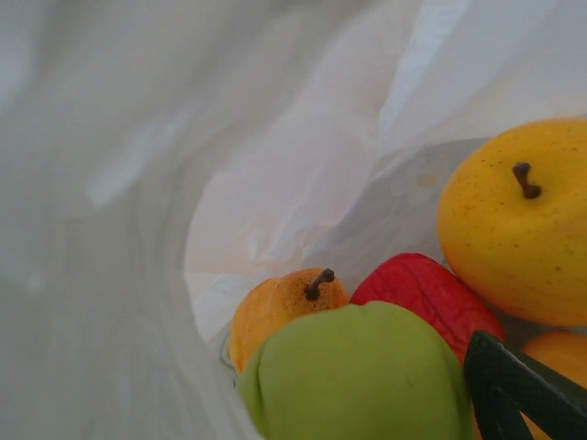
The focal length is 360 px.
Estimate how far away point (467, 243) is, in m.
0.133
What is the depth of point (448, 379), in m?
0.089
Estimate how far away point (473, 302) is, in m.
0.138
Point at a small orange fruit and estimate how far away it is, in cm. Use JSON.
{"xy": [275, 307], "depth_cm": 16.3}
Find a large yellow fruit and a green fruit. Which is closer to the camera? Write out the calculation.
Large yellow fruit: at (518, 225), depth: about 12.0 cm
Green fruit: at (358, 376), depth: about 8.6 cm
Comparison: 8.6 < 12.0
Closer: green fruit
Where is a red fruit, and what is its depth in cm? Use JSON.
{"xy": [424, 286], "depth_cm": 14.4}
